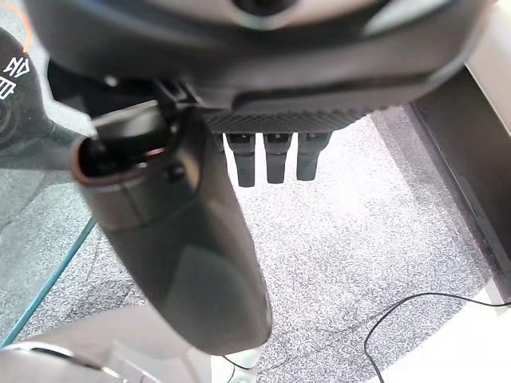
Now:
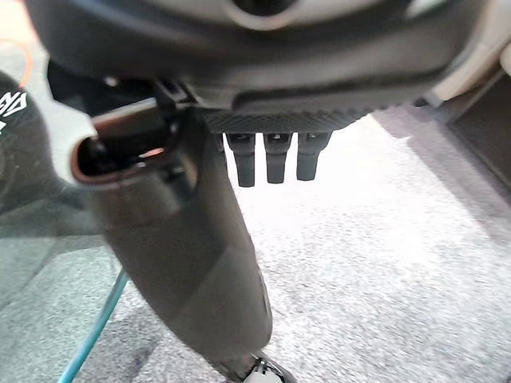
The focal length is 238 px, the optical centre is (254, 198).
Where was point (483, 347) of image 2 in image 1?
[385, 278]
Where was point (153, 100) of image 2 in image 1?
on the gripper
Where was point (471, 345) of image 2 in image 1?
[376, 275]
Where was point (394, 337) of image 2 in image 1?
[318, 265]
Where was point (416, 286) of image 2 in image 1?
[344, 231]
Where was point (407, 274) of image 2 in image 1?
[339, 222]
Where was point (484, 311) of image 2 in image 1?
[392, 253]
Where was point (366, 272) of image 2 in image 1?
[309, 217]
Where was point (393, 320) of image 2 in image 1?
[320, 253]
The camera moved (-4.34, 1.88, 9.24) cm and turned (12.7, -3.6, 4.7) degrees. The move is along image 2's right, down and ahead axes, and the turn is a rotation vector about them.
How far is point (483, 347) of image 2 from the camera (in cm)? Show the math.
In image 1: (385, 278)
Lens distortion: too large to triangulate
Estimated depth ≈ 44.0 cm
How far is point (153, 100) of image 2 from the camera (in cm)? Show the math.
In image 1: it moves with the camera, so can't triangulate
Estimated depth ≈ 5.2 cm
